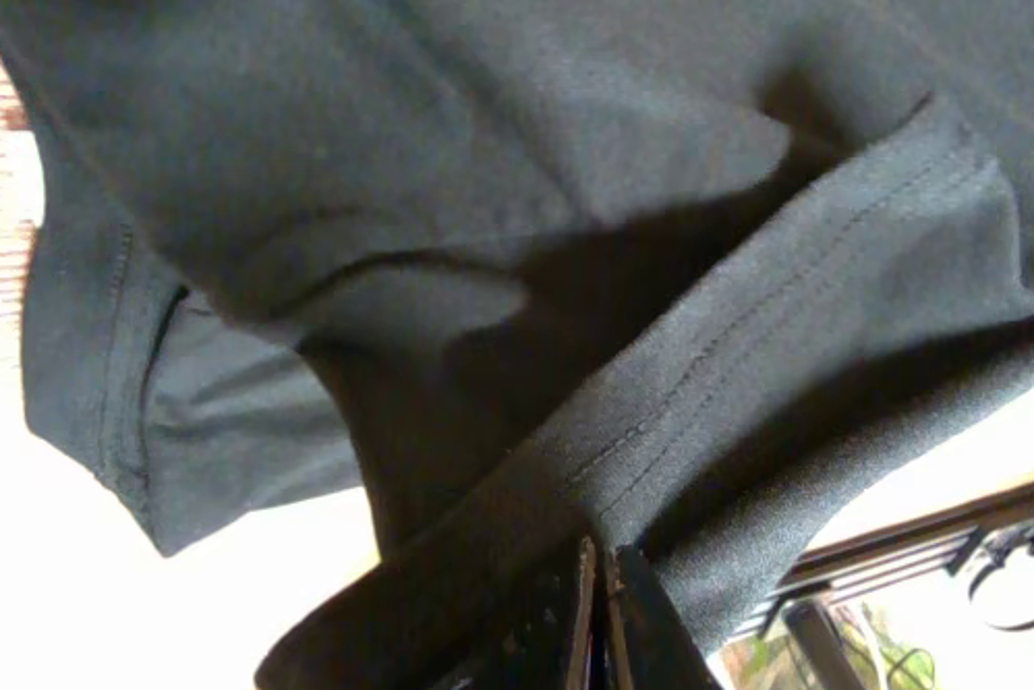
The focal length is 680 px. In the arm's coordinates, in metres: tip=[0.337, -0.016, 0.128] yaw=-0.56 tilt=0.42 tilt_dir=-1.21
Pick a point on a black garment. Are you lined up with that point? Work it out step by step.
Black garment: at (477, 173)
Spot straight below the gripper: (444, 174)
Gap right in the picture ≈ 0.009 m
Gap up in the picture ≈ -0.001 m
Picture right, in the arm's axes = (cos(yaw), sin(yaw)) = (cos(-0.56), sin(-0.56)) = (0.847, -0.531)
Picture up, in the arm's axes = (-sin(yaw), cos(yaw)) = (0.531, 0.847)
Move = gap right × picture right + gap up × picture up = 0.009 × (0.847, -0.531) + (-0.001) × (0.531, 0.847) = (0.007, -0.006) m
Goal = tip + move = (0.337, -0.016) + (0.007, -0.006) = (0.344, -0.022) m
Length of the move = √(0.007² + (-0.006)²) = 0.009 m
Lined up (within 0.02 m)? 0.009 < 0.02, so yes
